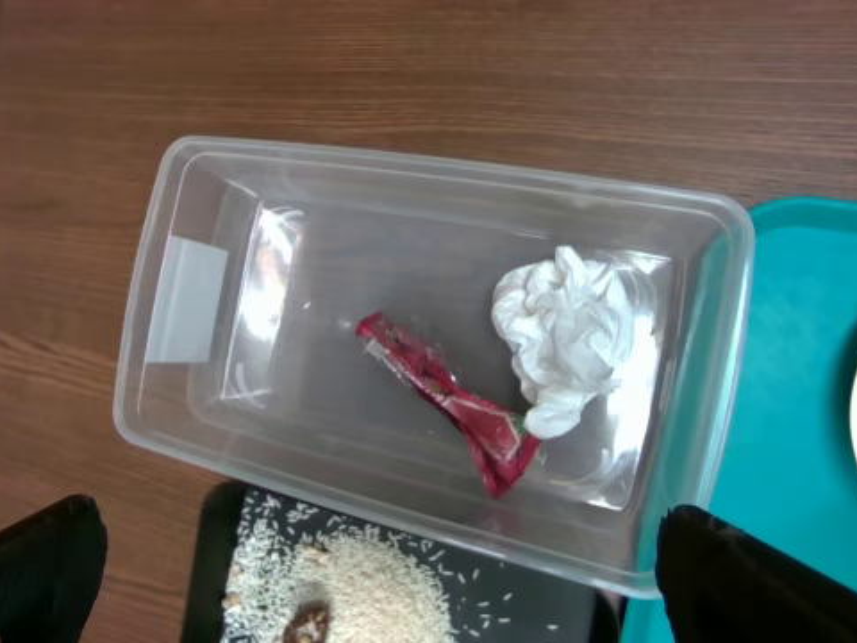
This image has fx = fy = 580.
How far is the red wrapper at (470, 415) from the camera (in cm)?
35.7
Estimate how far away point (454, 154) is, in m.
0.403
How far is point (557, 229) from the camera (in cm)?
34.9
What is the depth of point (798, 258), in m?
0.332
